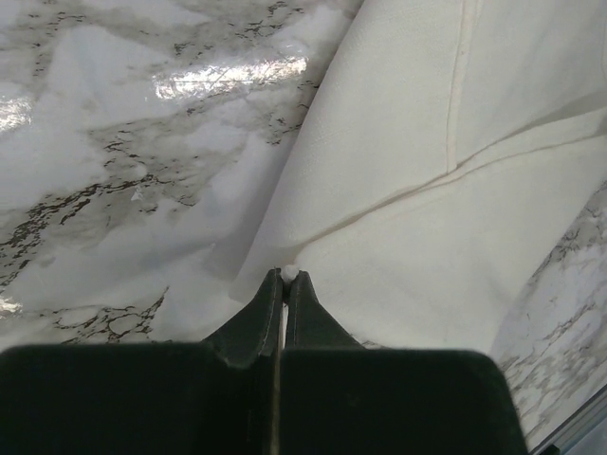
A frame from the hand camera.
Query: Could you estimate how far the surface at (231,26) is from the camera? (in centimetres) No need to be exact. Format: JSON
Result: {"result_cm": 14}
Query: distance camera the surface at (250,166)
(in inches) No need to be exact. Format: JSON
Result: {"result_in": 7}
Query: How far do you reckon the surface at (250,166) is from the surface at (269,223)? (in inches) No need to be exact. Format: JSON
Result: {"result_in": 1}
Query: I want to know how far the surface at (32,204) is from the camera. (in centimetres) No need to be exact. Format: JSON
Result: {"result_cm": 13}
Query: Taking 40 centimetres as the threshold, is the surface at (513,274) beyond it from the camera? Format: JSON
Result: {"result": false}
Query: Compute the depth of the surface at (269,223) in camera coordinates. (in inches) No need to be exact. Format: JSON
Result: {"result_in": 6}
